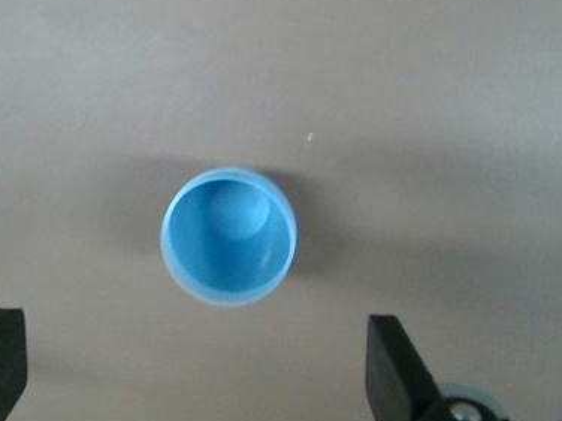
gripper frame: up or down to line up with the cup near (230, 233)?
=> down
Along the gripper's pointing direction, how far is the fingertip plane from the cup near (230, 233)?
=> about 27.4cm
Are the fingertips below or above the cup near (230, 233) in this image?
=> below
